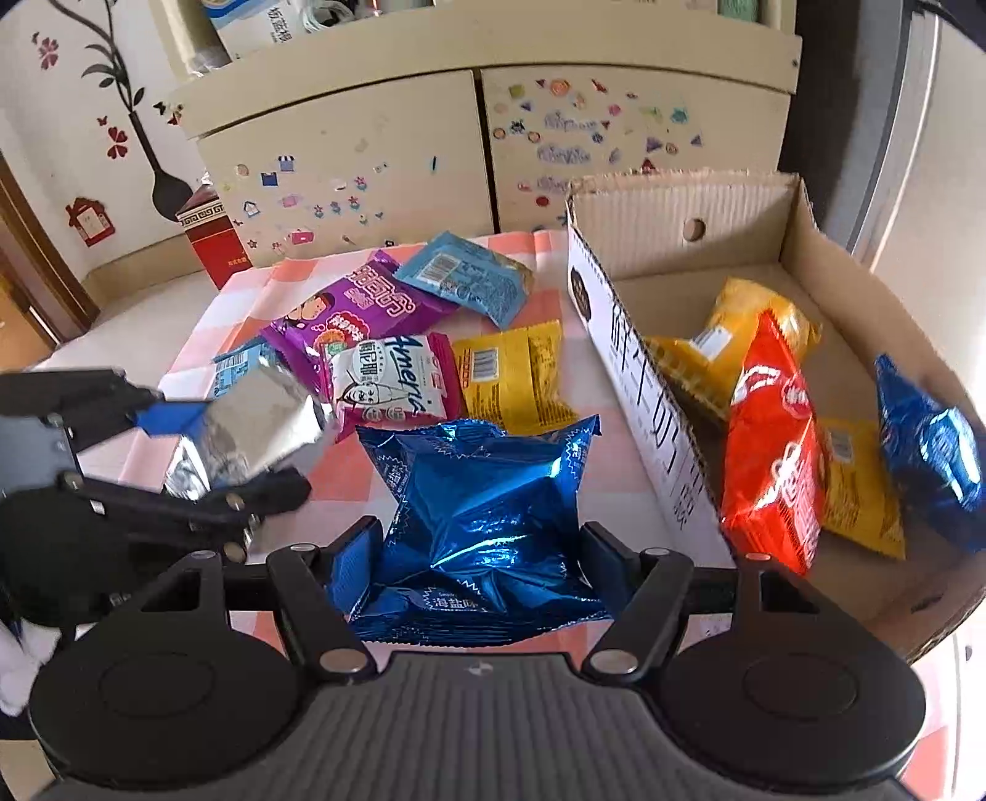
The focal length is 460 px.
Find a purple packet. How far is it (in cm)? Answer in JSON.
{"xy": [368, 304], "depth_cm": 29.1}
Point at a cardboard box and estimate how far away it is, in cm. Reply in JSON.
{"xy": [638, 279], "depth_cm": 29.8}
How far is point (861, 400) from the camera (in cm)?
21.7
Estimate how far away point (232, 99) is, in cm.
27.5
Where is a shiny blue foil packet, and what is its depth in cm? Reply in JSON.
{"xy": [477, 563], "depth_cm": 11.5}
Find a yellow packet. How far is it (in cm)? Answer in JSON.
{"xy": [508, 371], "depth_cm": 25.3}
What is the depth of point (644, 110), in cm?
28.6
